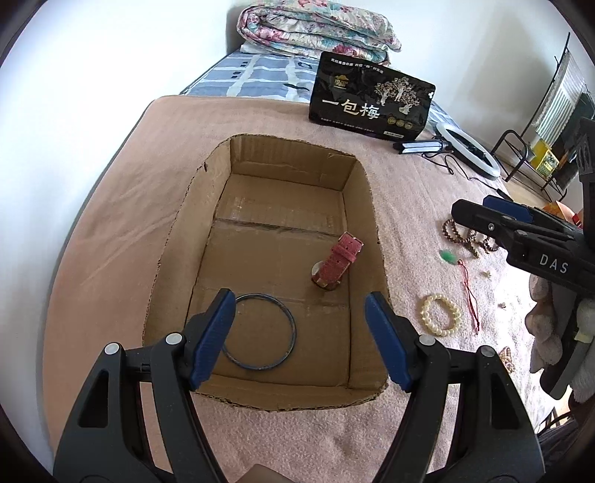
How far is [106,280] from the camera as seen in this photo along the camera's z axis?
0.598 feet

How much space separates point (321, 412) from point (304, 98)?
1.939ft

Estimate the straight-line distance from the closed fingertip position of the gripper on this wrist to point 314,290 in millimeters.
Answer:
93

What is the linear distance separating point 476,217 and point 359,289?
12.5cm

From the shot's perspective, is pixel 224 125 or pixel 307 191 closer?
pixel 307 191

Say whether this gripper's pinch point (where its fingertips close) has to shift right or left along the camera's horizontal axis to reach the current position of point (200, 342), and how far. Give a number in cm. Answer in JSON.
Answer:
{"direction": "left", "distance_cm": 3.6}

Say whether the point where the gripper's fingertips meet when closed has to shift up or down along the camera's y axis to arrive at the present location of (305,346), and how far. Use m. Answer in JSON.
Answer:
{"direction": "down", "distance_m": 0.065}

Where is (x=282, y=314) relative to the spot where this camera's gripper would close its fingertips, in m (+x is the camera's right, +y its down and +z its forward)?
(-0.014, 0.038, 0.070)

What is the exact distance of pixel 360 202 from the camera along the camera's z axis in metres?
0.24

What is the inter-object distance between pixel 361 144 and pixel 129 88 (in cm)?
46.5

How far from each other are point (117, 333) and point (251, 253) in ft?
0.56

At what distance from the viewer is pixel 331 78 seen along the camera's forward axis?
337 mm

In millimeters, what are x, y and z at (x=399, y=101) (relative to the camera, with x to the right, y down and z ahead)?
(194, -256, 357)

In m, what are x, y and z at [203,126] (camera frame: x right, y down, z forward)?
(-0.168, -0.192, 0.352)

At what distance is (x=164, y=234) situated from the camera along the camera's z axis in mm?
227

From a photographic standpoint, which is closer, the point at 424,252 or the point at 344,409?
the point at 344,409

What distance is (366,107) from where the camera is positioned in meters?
0.37

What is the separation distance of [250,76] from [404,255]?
2.165 ft

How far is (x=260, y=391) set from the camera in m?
0.14

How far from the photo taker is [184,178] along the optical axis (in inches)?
10.96

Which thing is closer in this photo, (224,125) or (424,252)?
(424,252)

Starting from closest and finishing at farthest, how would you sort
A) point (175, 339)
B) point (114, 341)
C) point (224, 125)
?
point (175, 339) → point (114, 341) → point (224, 125)

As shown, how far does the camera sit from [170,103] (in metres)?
0.37

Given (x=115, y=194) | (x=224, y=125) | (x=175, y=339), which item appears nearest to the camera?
(x=175, y=339)

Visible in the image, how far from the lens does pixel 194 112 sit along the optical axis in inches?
14.70

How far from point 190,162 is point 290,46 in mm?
855

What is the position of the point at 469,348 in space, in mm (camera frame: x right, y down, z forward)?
(218, 146, 203)
